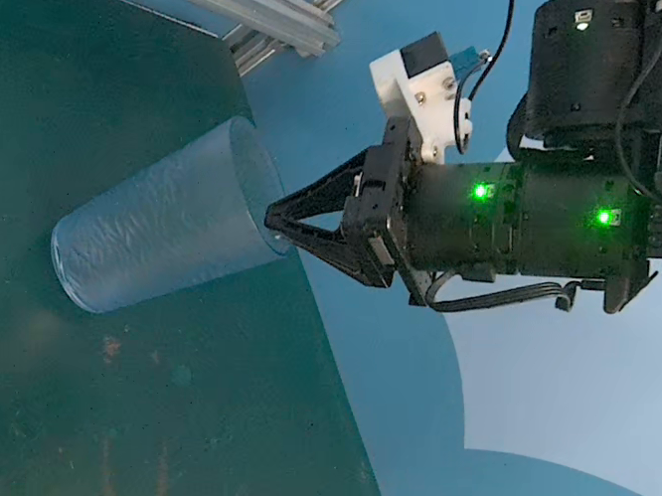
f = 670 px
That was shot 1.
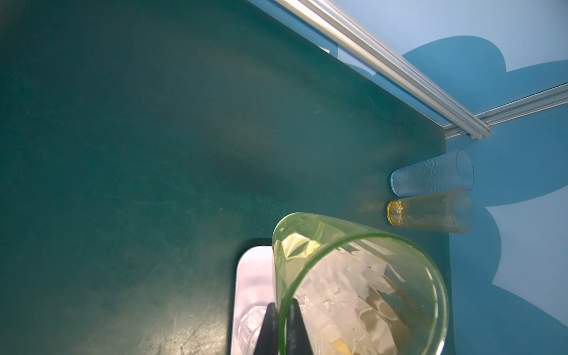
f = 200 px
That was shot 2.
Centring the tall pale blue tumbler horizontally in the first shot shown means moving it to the right.
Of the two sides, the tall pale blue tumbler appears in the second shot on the right.
